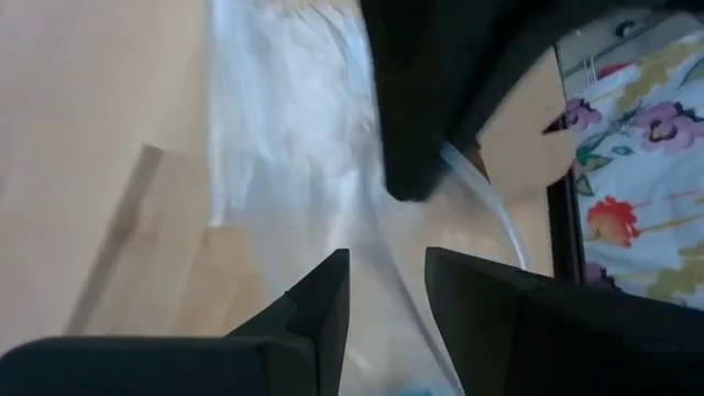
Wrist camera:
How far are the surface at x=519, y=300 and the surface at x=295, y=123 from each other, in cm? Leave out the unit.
21.4
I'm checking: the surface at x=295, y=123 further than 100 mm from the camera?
Yep.
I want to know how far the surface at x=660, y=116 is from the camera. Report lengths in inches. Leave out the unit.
41.2
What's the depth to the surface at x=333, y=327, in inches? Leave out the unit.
2.8
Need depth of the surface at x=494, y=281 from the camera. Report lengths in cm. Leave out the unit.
7.4
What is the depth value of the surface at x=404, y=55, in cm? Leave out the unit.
9.2
